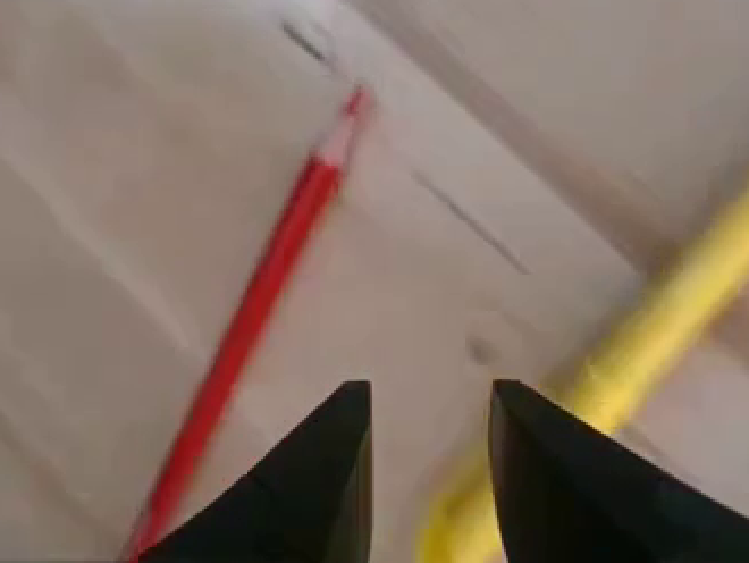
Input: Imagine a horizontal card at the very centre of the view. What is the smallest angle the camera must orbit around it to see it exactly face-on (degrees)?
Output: 25°
